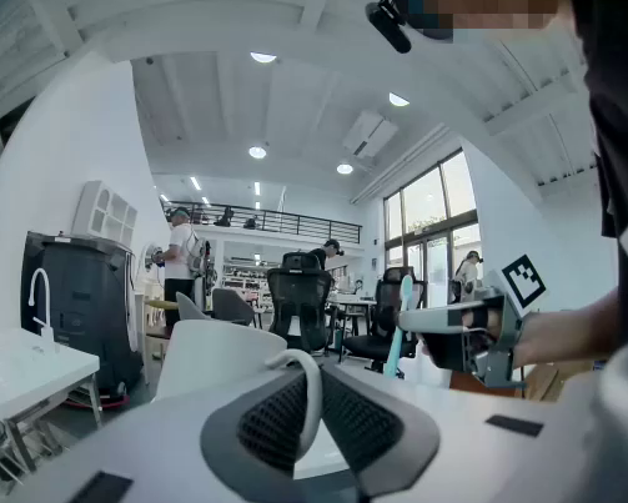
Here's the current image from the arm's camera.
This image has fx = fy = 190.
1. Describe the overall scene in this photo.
This is a wide-angle view of a bright, white-walled workspace with a high ceiling, a railed upper level and tall windows. In front, a dark gripper is at the curved handle of a white cup, while a hand-held device on the right holds a thin teal item. Office chairs, tables and a few people wearing caps are in the background.
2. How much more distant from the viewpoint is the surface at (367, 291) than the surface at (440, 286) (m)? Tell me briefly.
It's 1.9 m deeper.
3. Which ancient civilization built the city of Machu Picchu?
The Inca
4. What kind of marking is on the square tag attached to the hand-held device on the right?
A blocky black-and-white code pattern
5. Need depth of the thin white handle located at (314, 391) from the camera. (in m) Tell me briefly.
About 0.1 m from the camera.
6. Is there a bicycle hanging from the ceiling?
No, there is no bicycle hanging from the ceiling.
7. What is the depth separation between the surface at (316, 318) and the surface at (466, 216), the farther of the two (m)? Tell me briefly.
Close to 2.1 m.
